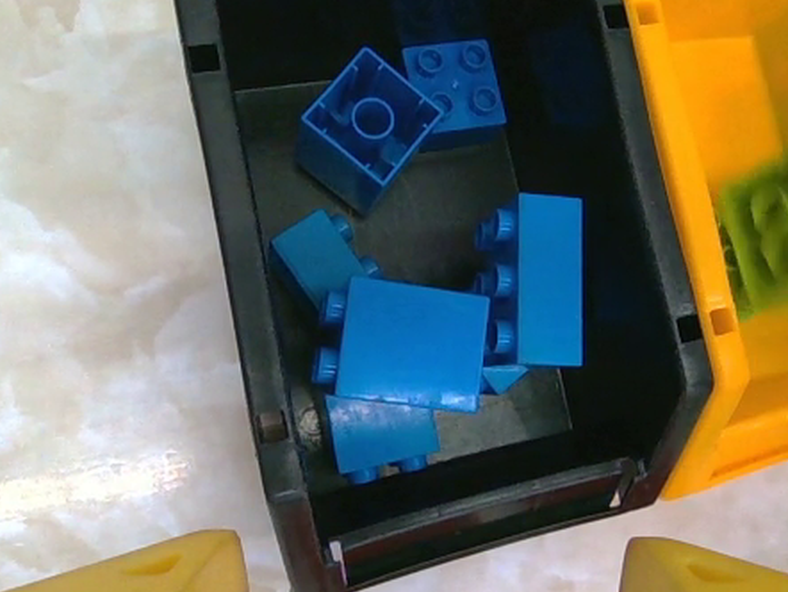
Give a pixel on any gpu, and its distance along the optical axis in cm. I can't see the gpu here.
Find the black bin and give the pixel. <229, 238>
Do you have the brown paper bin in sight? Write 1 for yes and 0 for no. 0
